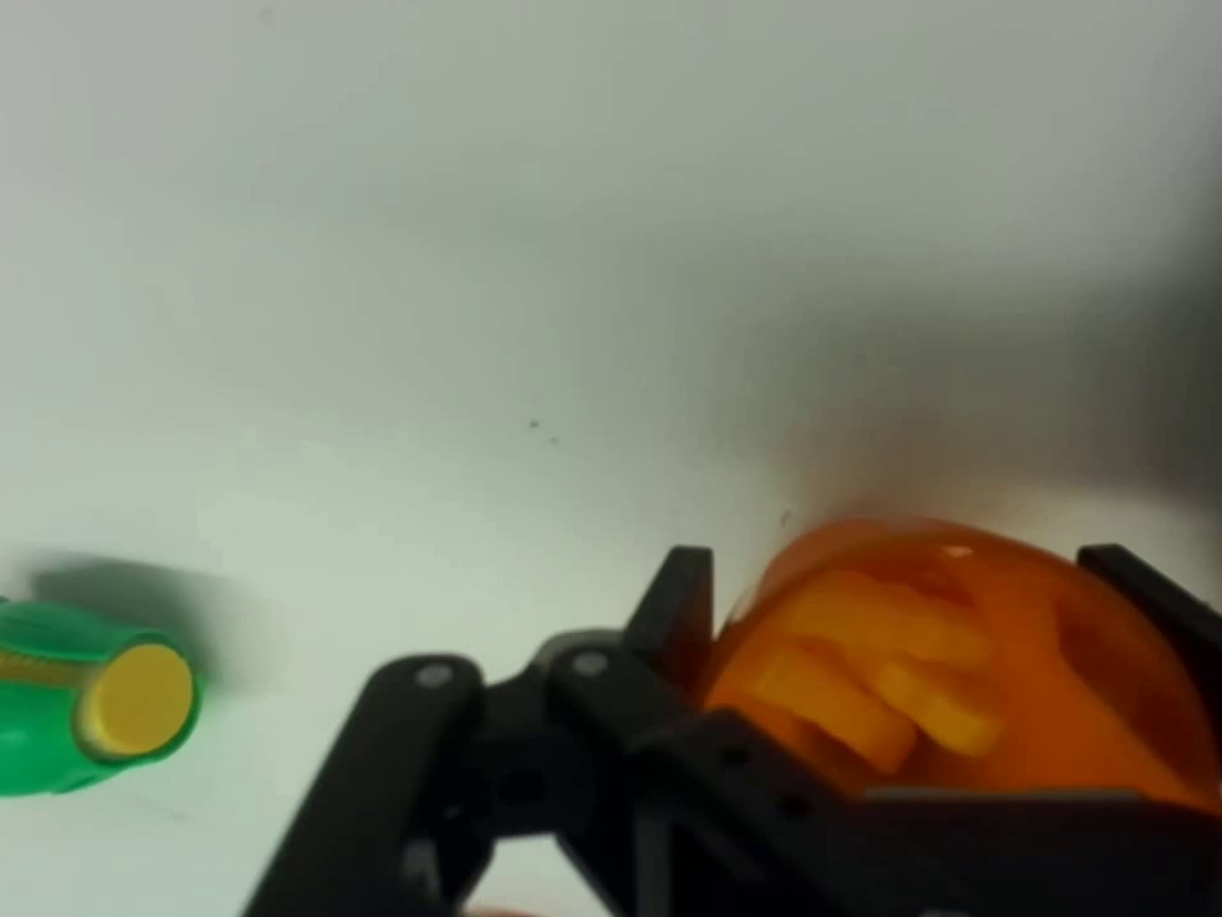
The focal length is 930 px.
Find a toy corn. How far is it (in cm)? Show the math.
Position in the image: (42, 694)
Opposite edges: (39, 793), (57, 604)
Size in pixels = √((57 − 39)² + (793 − 604)²) = 190 px
True size ≈ 4.3 cm
Distance from the camera = focal length × true size / size in pixels = 930 × 4.3 / 190 = 21.0 cm
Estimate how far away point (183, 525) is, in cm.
23.6
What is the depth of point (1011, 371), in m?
0.187
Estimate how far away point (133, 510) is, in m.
0.238
